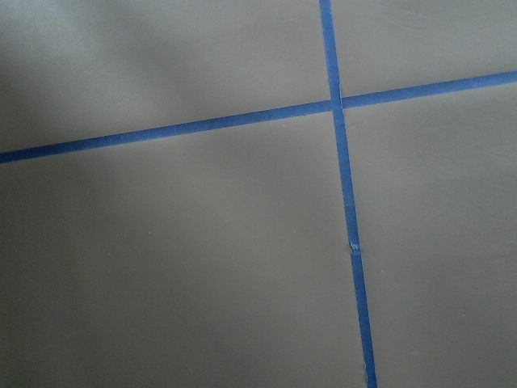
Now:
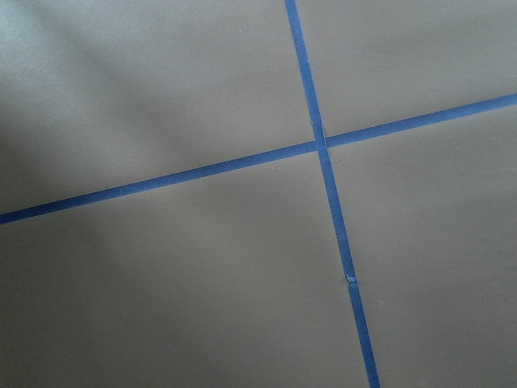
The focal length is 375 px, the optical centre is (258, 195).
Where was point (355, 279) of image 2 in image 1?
[358, 246]
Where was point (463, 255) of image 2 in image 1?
[470, 229]
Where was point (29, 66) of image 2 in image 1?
out of view
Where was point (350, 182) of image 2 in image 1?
[364, 146]
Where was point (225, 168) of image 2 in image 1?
[234, 122]
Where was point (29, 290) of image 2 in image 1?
[20, 235]
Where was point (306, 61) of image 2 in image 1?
[329, 12]
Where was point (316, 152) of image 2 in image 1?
[330, 112]
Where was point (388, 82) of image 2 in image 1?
[413, 43]
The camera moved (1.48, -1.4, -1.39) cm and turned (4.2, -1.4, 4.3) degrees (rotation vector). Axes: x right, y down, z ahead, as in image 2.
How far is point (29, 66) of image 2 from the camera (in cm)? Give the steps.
Same point in image 1: out of view, so can't triangulate
Estimated depth ≈ 38.8 cm
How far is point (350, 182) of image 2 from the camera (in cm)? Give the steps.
Same point in image 1: (364, 146)
Lens distortion: small
Corrected for the turn = (364, 146) rotated by (-4.2, 1.4, -4.3) degrees = (370, 165)
Shift in x = 370 - 350 = 20 px
Pixels from centre = 370 - 258 = 112 px
Depth = (focal length * move right - pixels from centre * move ahead) / shift = (375 * 1.48 - 112 * (-1.39)) / 20 = (555 - (-155.68)) / 20 = 710.68 / 20 = 35.5 cm
